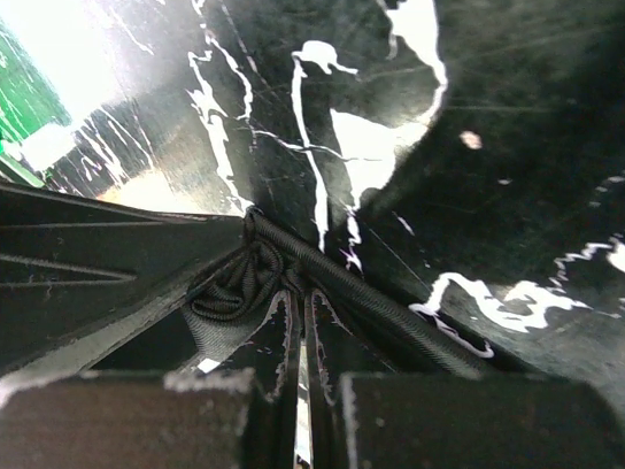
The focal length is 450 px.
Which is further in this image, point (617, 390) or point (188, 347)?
point (188, 347)

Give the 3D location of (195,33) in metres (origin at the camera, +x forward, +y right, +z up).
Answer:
(0.092, -0.024, 0.041)

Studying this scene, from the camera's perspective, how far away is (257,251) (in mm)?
141

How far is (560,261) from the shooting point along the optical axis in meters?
0.073

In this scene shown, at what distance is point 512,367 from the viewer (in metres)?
0.107

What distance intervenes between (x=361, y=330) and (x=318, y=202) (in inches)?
1.66

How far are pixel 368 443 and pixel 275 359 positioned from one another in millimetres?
57

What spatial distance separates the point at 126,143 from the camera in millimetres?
174

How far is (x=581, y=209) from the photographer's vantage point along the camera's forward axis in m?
0.063

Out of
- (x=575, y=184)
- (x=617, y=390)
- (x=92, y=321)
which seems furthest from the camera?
(x=92, y=321)

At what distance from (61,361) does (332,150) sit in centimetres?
8.0

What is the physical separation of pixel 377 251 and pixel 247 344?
38 millimetres

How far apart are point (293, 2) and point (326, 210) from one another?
0.168 feet

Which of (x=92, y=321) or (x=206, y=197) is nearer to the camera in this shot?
(x=92, y=321)

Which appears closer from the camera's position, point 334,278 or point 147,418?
point 147,418

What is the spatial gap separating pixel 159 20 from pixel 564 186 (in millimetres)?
87

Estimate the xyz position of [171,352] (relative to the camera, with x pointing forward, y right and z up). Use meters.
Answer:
(0.149, -0.047, -0.039)

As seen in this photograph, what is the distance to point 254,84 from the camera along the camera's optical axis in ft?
0.302

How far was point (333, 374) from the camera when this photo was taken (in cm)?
7.9

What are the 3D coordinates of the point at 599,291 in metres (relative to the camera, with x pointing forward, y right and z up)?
(0.072, 0.046, -0.009)

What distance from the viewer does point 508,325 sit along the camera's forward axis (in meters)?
0.096

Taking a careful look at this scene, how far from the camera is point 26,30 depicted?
0.512 feet

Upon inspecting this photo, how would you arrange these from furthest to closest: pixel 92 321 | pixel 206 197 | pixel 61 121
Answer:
pixel 61 121 → pixel 206 197 → pixel 92 321
